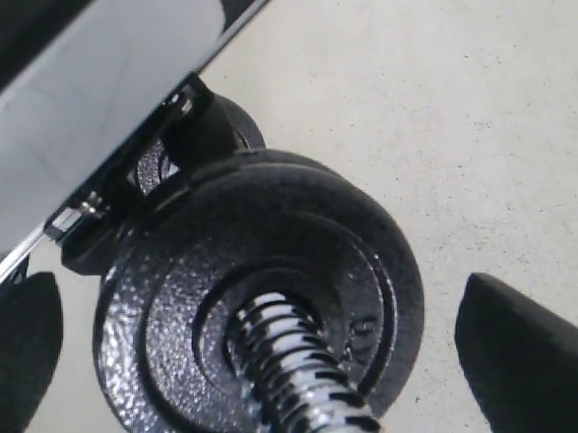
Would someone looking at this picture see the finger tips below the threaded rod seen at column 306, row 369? No.
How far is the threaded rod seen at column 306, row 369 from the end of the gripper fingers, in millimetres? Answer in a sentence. The threaded rod seen at column 306, row 369 sits 34 millimetres from the gripper's fingertips.
